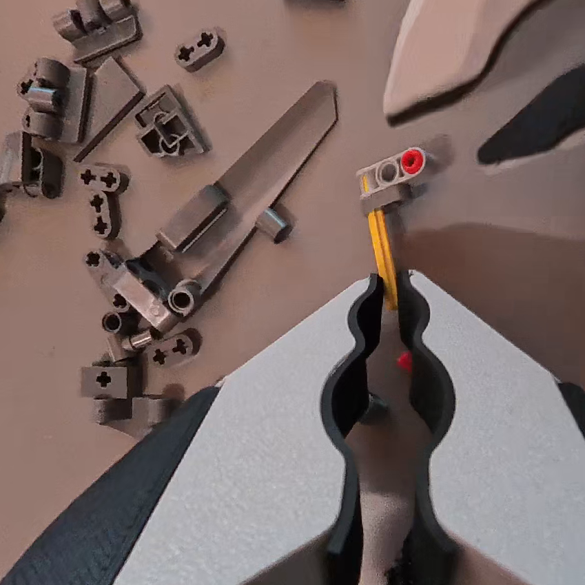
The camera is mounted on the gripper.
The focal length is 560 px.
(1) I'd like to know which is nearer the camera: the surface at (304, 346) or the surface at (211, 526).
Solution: surface at (211, 526)
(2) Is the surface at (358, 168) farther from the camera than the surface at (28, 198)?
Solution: No.
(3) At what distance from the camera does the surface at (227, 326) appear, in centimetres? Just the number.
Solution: 17.9
